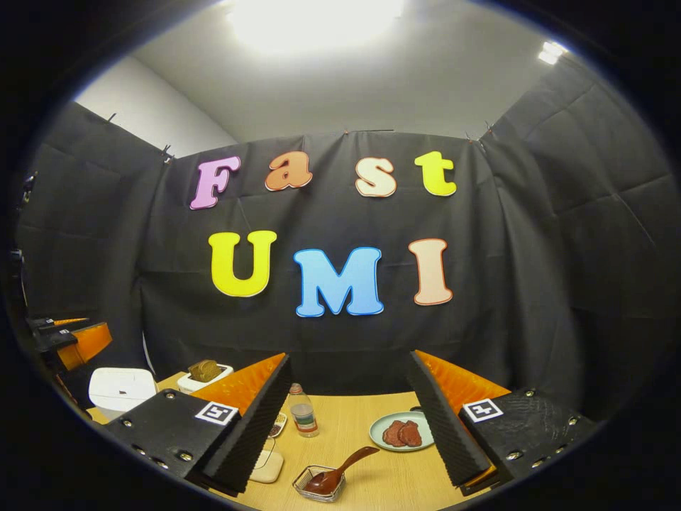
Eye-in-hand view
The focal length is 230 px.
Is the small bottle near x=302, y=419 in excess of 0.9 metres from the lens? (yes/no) no
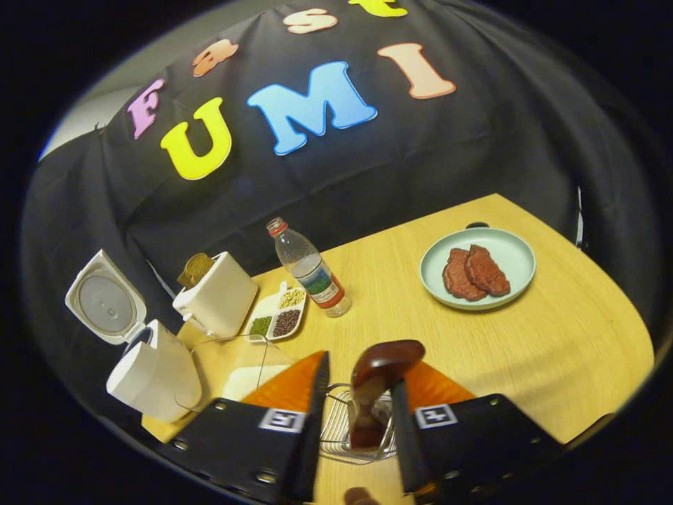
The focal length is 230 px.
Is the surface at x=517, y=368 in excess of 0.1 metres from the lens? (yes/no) yes
